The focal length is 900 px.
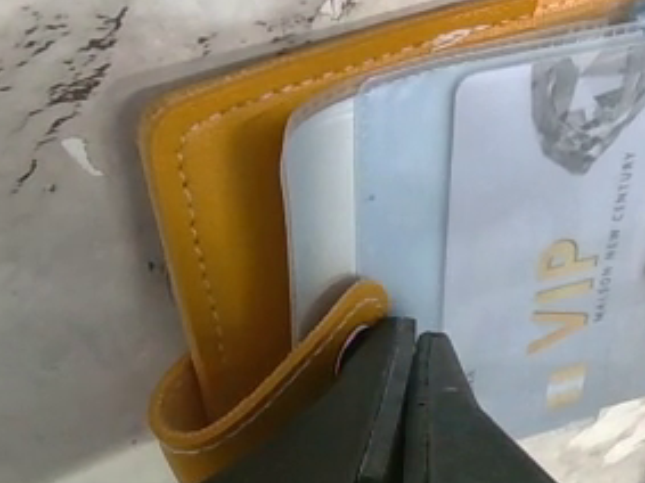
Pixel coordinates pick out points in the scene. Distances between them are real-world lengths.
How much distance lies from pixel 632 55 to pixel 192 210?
6.9 cm

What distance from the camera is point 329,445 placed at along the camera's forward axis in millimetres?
93

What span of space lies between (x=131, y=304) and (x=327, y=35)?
0.148 feet

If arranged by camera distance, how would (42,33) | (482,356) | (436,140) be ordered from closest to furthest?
1. (42,33)
2. (436,140)
3. (482,356)

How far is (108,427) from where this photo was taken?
0.14 meters

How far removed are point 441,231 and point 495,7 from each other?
0.115 feet

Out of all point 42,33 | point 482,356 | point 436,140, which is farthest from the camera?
point 482,356

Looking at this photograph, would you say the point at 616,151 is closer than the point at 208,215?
No

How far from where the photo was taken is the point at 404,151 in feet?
0.41

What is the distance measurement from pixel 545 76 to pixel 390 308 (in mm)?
44

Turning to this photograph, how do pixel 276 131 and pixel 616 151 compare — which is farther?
pixel 616 151

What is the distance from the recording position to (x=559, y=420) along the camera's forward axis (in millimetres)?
184

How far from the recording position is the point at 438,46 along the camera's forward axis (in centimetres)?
12.1

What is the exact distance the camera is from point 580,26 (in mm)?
128

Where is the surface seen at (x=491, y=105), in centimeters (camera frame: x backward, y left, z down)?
(-12.7, -2.4, -2.0)

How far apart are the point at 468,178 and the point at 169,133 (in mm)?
47

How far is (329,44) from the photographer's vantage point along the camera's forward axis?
11.5 cm

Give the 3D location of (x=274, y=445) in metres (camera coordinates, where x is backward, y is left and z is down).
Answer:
(-0.095, 0.005, 0.021)

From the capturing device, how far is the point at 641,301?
168 millimetres

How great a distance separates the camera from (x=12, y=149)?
10.6 cm

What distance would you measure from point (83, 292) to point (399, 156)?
0.05 metres

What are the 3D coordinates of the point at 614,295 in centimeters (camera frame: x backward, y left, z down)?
(-16.4, -5.5, 1.0)

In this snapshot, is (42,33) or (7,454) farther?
(7,454)
